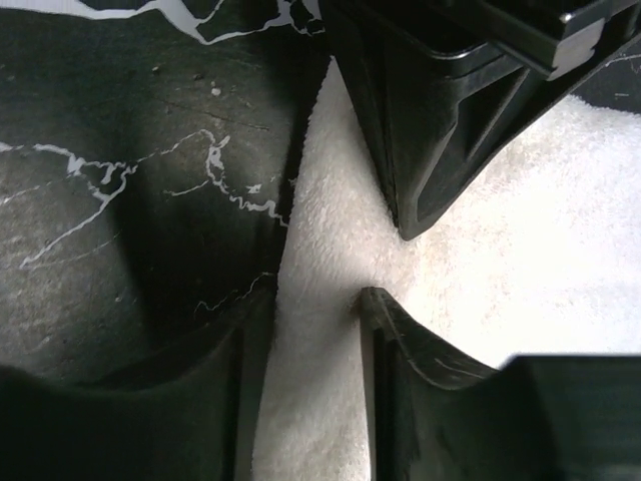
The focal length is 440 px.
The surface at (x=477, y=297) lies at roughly 17 cm from the camera.
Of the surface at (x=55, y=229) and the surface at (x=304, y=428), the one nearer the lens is the surface at (x=55, y=229).
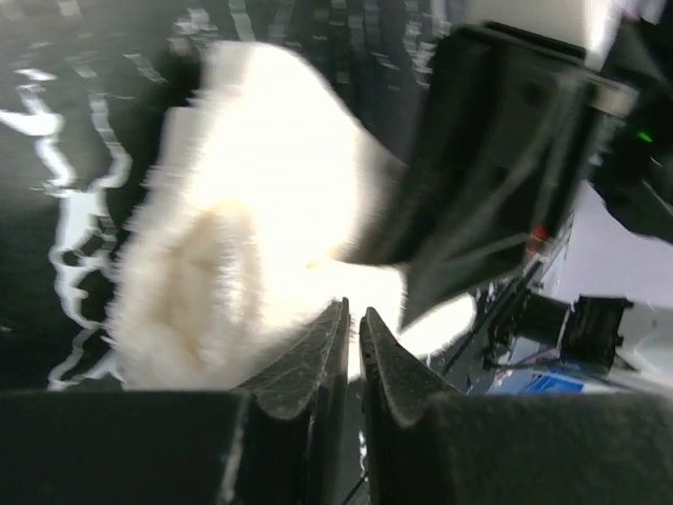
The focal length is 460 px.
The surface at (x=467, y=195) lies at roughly 18 cm from the camera.
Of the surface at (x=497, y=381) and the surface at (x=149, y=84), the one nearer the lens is the surface at (x=149, y=84).
